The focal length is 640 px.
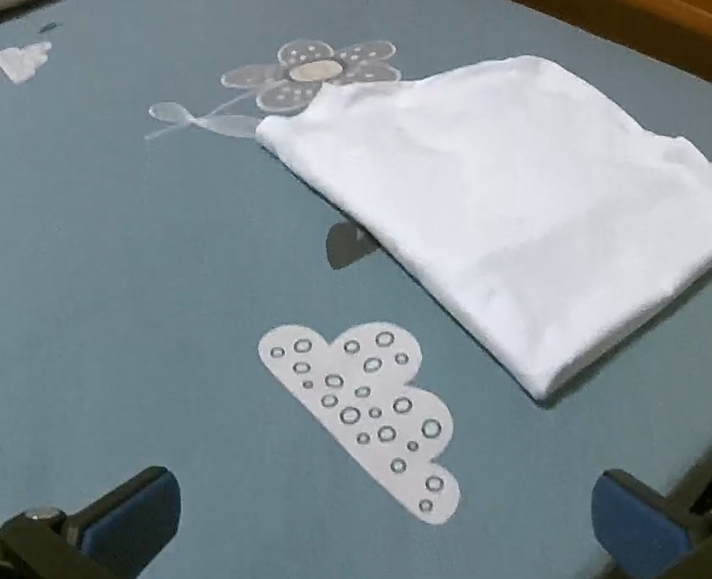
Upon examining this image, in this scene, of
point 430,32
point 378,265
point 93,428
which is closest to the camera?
point 93,428

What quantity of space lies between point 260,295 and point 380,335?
0.075 metres

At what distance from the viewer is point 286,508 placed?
26.9 centimetres

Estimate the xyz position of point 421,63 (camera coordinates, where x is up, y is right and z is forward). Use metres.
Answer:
(0.214, 0.060, 0.573)

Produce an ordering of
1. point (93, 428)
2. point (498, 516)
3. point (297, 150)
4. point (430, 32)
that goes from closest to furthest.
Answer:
point (498, 516) → point (93, 428) → point (297, 150) → point (430, 32)

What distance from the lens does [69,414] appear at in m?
0.303

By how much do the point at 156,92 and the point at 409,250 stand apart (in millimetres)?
339

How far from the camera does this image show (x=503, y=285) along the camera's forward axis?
327 millimetres

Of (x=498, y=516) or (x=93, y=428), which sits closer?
(x=498, y=516)

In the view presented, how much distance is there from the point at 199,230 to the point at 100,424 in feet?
0.493

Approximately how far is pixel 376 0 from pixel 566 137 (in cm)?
39.2

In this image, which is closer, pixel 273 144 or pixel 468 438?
pixel 468 438

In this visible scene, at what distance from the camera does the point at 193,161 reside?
462mm

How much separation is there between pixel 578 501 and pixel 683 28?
522mm

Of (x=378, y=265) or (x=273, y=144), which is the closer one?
(x=378, y=265)

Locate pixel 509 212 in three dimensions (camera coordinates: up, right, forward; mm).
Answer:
(46, 91, 369)

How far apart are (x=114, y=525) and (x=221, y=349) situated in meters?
0.228

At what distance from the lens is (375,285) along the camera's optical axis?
36.1cm

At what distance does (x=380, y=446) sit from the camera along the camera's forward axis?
0.290 metres

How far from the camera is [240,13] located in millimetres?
702

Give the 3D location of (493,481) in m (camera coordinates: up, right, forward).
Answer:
(-0.087, 0.062, 0.276)

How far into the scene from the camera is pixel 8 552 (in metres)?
0.083

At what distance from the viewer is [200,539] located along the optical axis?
257mm
